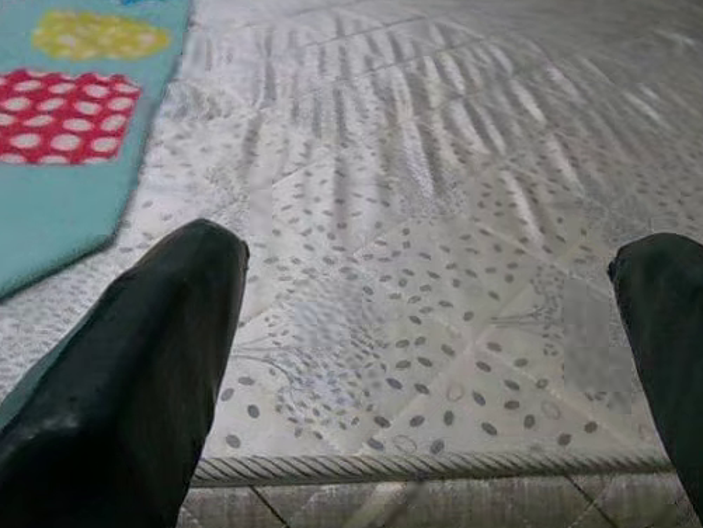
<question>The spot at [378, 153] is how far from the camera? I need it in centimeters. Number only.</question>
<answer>48.5</answer>
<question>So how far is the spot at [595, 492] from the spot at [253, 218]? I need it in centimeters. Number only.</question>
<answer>26.6</answer>
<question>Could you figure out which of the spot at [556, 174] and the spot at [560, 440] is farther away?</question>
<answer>spot at [556, 174]</answer>
